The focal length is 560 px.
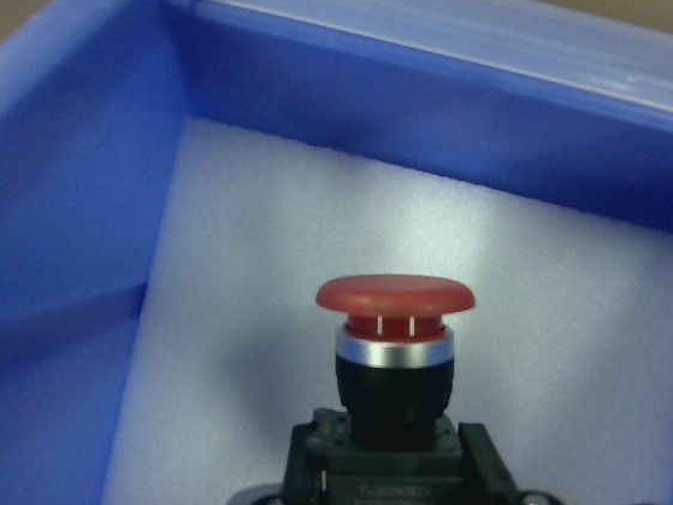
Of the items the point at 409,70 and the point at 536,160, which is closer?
the point at 409,70

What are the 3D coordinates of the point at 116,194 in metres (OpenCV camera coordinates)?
(-0.057, -0.015, 0.146)

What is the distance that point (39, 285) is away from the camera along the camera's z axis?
0.123 m

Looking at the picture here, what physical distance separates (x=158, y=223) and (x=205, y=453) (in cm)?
7.9

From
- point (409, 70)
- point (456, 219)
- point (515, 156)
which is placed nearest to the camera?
point (409, 70)

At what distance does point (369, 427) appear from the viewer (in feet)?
0.444

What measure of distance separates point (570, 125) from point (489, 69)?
0.090 feet

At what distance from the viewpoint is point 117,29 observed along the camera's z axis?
12.2 cm

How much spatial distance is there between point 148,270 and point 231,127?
54mm

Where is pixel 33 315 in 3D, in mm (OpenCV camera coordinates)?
(-66, 14, 123)

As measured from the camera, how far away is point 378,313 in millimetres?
136

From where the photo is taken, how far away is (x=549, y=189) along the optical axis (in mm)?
178

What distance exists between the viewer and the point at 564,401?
0.187m

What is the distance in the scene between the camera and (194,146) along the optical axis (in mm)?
185

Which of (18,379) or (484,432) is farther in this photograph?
(484,432)

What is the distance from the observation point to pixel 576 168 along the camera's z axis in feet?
0.534

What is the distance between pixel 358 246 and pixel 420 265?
0.87 inches

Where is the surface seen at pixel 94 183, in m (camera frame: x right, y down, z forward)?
(-0.057, -0.016, 0.133)

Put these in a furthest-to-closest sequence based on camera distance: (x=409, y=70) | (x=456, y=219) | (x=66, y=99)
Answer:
(x=456, y=219), (x=409, y=70), (x=66, y=99)

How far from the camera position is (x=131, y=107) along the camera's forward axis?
14.0cm

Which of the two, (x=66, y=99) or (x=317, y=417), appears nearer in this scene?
(x=66, y=99)

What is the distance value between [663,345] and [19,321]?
0.620 ft
